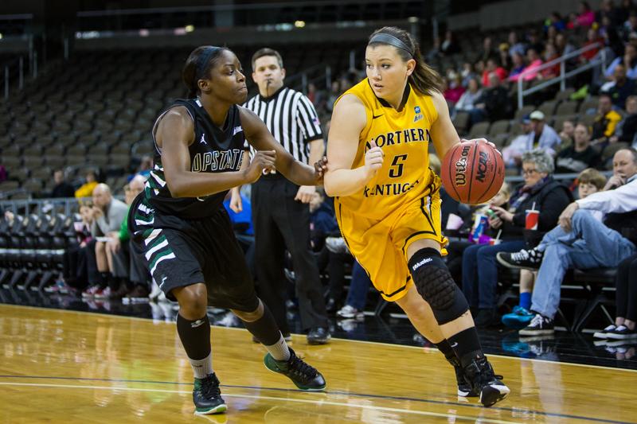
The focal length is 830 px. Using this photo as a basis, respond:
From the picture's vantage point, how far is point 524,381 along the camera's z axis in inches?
162

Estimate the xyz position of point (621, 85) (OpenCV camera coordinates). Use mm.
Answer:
(3634, -1519, 10000)

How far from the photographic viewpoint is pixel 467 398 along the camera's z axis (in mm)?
3674

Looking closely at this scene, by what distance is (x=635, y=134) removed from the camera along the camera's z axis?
8555 mm

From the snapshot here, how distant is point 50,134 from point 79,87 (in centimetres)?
279

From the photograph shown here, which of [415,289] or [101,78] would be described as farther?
[101,78]

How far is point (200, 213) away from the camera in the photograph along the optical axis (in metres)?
3.67

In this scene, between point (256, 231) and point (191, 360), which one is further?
point (256, 231)

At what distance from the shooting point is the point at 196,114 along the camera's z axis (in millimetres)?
3598

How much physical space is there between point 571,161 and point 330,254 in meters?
2.53

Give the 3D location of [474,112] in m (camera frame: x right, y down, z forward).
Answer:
(2.14, -1.37, 11.47)

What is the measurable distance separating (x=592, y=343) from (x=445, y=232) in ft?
6.58

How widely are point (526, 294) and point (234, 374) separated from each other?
272cm

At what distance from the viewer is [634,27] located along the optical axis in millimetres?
11469

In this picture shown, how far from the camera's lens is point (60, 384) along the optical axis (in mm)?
4184

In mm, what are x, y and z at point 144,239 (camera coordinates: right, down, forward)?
(-757, 121, 3627)

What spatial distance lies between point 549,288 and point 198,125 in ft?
10.7

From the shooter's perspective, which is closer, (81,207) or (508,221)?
(508,221)

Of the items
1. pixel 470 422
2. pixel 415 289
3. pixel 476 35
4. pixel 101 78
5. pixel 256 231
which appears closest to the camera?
pixel 470 422

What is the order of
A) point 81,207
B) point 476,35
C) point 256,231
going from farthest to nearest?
point 476,35
point 81,207
point 256,231

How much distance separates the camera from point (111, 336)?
628 cm

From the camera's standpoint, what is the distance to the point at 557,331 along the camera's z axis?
6.14 m

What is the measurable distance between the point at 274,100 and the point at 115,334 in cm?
220
